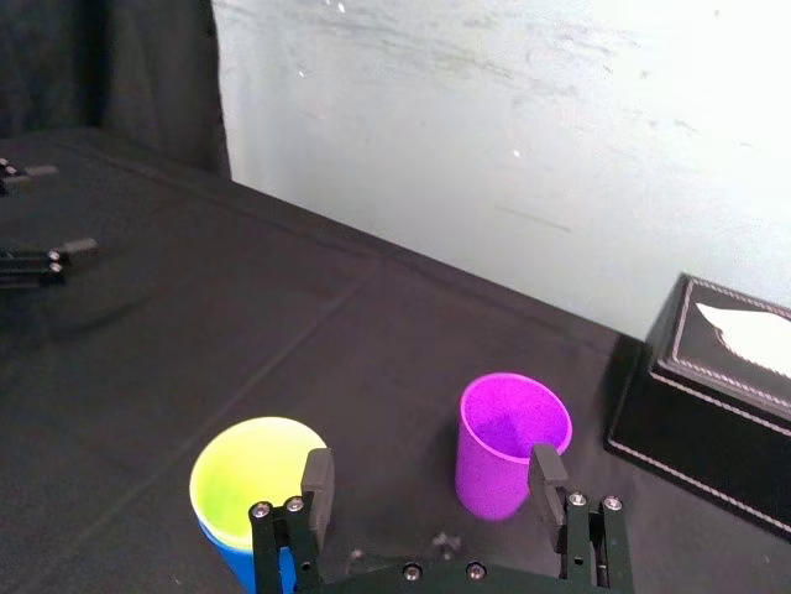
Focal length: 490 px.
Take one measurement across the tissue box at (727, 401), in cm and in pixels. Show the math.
True size ≈ 14.7 cm
Endpoints: (696, 491), (763, 301)
Apparent size = √((763 − 696)² + (491 − 301)²) = 201 px
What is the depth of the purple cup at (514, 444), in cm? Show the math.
True size ≈ 8.8 cm
Endpoints: (510, 515), (518, 376)
Apparent size = √((518 − 510)² + (515 − 376)²) = 139 px
Distance from the camera = focal length × true size / apparent size = 490 × 8.8 / 139 = 31.0 cm
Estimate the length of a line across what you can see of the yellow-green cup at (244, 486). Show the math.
True size ≈ 6.3 cm
Endpoints: (216, 545), (278, 417)
Apparent size = √((278 − 216)² + (545 − 417)²) = 142 px
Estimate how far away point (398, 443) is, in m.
0.353
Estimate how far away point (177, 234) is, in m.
0.535
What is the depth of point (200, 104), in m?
0.774
